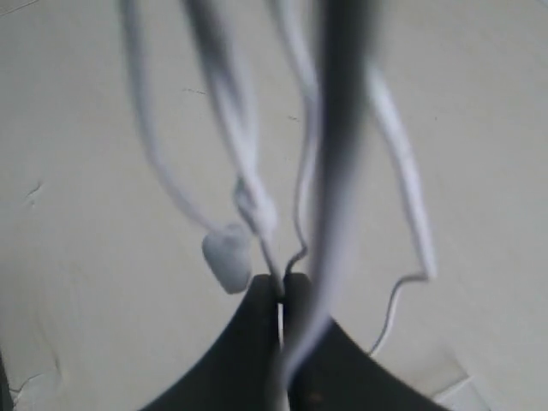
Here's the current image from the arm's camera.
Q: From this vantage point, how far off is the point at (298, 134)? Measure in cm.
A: Roughly 44.6 centimetres.
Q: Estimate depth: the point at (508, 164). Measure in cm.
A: Roughly 41.9 centimetres.
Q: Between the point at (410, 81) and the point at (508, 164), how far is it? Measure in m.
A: Roughly 0.135 metres.
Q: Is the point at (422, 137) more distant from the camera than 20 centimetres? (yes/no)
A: Yes.
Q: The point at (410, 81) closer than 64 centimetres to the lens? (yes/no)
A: Yes.
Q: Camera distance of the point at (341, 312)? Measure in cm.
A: Roughly 36.1 centimetres.
